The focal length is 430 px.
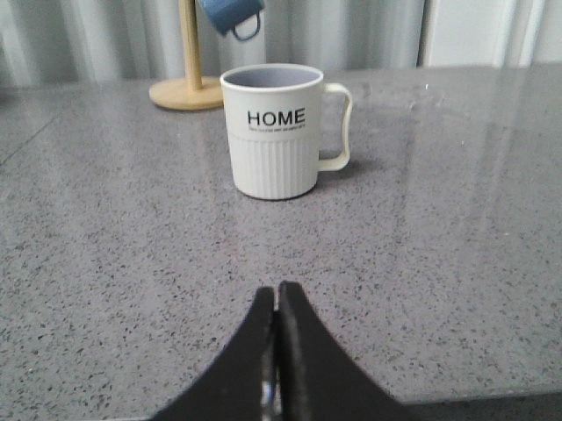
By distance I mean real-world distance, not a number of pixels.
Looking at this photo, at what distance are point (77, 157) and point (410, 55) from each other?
58.1 centimetres

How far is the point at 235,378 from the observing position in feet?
0.234

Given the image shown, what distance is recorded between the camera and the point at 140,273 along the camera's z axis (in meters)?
0.286

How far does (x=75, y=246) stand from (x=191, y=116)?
0.931ft

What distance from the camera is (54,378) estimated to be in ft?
0.713

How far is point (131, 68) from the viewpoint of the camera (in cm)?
74.1

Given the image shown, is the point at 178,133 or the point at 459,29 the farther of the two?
the point at 459,29

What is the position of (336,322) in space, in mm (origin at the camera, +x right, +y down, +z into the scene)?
(33, 69, 245)

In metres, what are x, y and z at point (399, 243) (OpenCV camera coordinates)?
(0.086, 0.031, 0.308)

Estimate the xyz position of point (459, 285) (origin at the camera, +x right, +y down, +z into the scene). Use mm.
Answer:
(112, 53, 269)

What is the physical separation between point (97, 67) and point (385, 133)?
19.93 inches

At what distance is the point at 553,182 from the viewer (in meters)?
0.380

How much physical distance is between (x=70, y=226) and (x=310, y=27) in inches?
22.02

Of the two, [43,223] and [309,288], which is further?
[43,223]

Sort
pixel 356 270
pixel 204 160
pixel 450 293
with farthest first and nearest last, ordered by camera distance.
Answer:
1. pixel 204 160
2. pixel 356 270
3. pixel 450 293

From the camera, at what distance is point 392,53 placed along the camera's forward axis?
76.4 centimetres

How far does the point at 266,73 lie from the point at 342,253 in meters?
0.178

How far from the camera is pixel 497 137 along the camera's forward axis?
1.547 ft

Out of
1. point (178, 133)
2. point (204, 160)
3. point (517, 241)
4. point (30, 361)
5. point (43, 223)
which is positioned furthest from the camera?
point (178, 133)

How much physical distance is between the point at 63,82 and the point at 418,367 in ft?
2.342

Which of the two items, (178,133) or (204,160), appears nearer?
(204,160)

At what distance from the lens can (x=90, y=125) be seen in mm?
531

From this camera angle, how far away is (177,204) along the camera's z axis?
0.362 m
